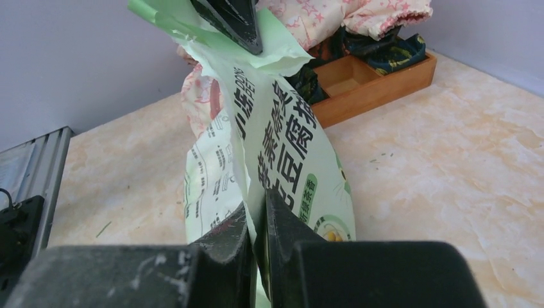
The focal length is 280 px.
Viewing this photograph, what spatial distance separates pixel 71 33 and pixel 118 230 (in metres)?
0.40

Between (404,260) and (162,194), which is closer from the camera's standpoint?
(404,260)

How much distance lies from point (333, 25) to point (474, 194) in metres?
0.30

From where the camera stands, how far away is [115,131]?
0.56 meters

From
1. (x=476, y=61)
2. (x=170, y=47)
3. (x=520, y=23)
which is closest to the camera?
(x=520, y=23)

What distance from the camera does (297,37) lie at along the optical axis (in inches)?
15.95

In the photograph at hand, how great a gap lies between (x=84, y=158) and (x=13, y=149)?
216 millimetres

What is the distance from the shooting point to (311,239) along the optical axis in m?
0.08

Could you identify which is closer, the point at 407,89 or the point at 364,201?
the point at 364,201

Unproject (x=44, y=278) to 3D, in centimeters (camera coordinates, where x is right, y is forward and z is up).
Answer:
(-2.6, 3.1, -1.4)

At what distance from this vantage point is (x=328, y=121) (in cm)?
42.1

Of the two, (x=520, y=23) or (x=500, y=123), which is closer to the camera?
(x=500, y=123)

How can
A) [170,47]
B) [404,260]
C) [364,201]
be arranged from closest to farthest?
1. [404,260]
2. [364,201]
3. [170,47]

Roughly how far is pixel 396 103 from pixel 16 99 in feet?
2.33

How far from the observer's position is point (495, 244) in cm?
26.5

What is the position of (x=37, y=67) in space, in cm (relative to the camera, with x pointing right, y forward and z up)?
(-45.0, 52.6, 16.9)

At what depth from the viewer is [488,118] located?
373 millimetres

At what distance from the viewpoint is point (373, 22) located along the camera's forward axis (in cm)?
43.8

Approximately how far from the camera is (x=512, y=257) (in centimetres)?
25.4

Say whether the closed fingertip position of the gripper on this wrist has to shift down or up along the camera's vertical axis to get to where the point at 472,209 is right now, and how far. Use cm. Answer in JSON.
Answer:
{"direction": "down", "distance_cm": 3.7}

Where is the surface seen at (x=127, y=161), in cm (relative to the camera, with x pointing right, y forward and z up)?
(-25.0, 47.9, -1.0)

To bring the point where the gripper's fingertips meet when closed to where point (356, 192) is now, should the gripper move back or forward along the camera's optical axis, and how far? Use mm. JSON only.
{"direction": "forward", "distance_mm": 189}

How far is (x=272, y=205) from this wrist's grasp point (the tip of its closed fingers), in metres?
0.03

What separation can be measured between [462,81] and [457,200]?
235 mm

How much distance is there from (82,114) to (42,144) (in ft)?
0.32

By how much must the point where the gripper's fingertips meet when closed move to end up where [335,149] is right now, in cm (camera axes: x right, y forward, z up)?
(9.4, 24.5, 3.0)

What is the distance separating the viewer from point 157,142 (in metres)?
0.50
